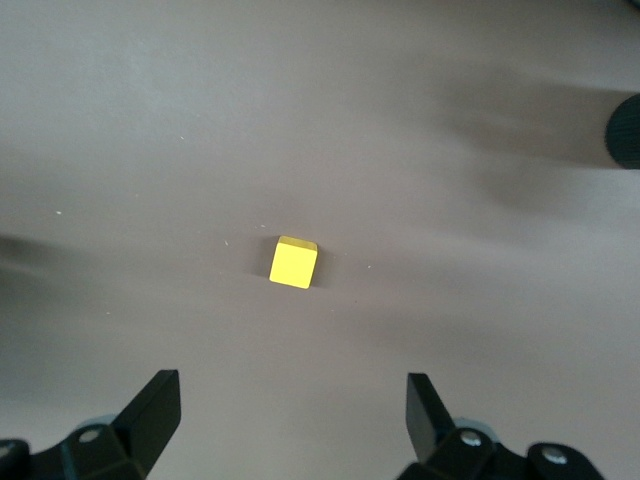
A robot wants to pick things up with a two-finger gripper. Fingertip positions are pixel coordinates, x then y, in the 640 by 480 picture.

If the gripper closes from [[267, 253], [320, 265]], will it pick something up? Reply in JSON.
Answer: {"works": true}

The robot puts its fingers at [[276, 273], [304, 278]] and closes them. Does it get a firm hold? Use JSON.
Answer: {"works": false, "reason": "too_narrow"}

